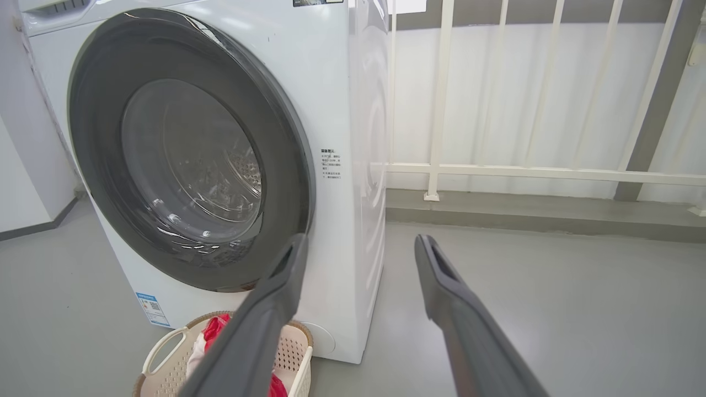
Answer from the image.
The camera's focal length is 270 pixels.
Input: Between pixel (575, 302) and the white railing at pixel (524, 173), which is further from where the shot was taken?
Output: white railing at pixel (524, 173)
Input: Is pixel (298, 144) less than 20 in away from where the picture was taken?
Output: Yep
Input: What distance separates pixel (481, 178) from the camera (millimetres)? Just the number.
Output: 1307
